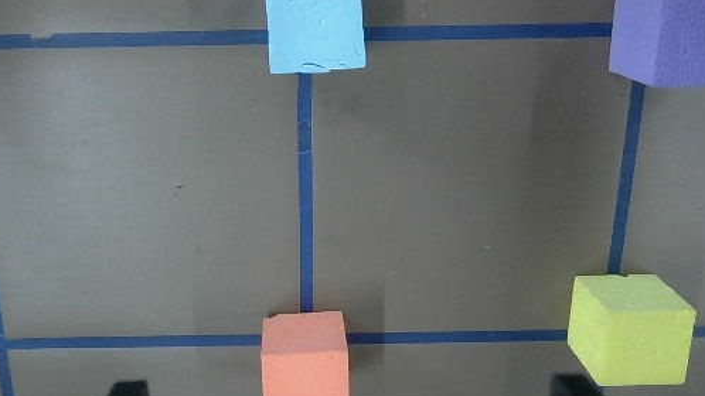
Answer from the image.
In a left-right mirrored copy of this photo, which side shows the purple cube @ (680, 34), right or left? Left.
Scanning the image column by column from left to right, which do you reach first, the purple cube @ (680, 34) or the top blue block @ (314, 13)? The top blue block.
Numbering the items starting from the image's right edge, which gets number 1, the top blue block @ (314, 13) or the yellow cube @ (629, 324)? The yellow cube.
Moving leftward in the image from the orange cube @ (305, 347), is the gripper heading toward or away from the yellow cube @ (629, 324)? Away from.
